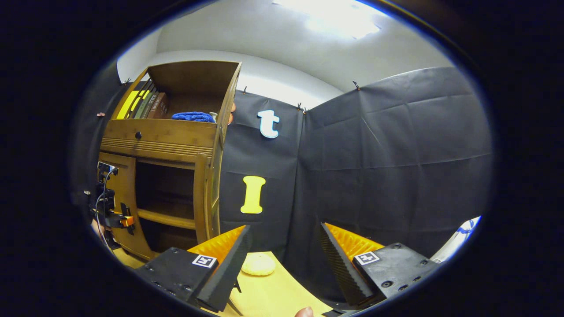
the spot at pixel column 269, row 249 depth (metres):
0.90
depth at the spot at pixel column 278, row 132 (metres):
1.15
est. distance the spot at pixel column 285, row 127 to the spot at pixel column 168, row 193 (metres):
1.05
the spot at pixel column 316, row 130 distance from viewpoint (metres):
1.12
deeper object, the spot at pixel column 328, row 168 vs the spot at pixel column 285, row 127:
spot at pixel column 285, row 127
measured distance the spot at pixel column 316, row 130 to the spot at pixel column 269, row 249 (metres):
1.16
the spot at pixel column 168, row 193 z distance from camera (metres):
0.53
the spot at pixel column 372, row 233 distance from lens (metres):
0.51
